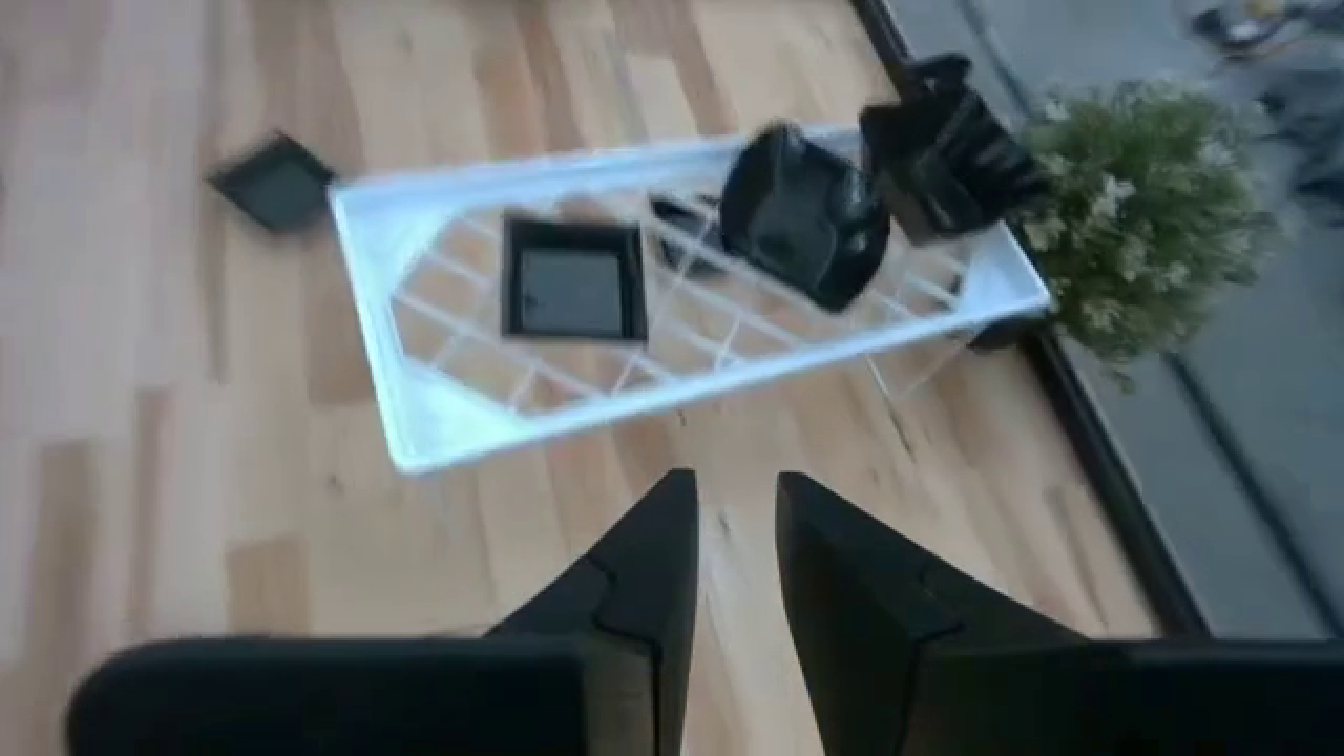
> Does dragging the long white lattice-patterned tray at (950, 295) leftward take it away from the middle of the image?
no
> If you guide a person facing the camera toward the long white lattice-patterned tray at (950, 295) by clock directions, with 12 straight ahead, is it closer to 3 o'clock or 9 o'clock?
9 o'clock
